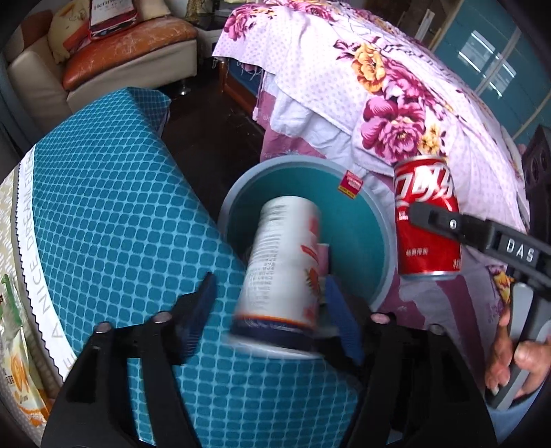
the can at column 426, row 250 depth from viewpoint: 0.122 m
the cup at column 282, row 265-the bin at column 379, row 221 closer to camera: the cup
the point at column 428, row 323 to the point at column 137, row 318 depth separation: 0.253 m
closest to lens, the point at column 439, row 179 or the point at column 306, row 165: the point at column 439, row 179
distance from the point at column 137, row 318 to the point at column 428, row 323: 0.594 m
